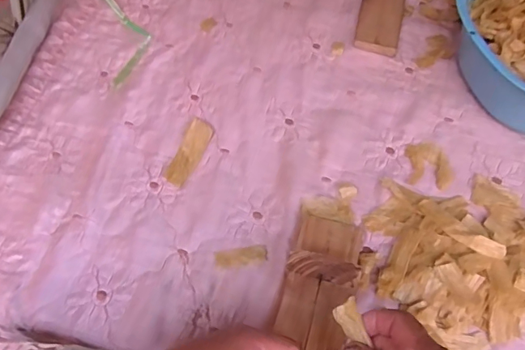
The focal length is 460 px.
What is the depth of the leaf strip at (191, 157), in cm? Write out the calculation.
Edge pixels: (205, 120), (172, 185)
True size ≈ 9.1 cm
Size in pixels = √((205 − 172)² + (185 − 120)²) = 73 px
Depth = focal length × true size ÷ size in pixels = 460 × 9.1 ÷ 73 = 57.3 cm
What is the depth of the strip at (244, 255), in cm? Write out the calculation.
Edge pixels: (214, 261), (268, 253)
True size ≈ 6.1 cm
Size in pixels = √((268 − 214)² + (261 − 253)²) = 55 px
Depth = focal length × true size ÷ size in pixels = 460 × 6.1 ÷ 55 = 51.0 cm
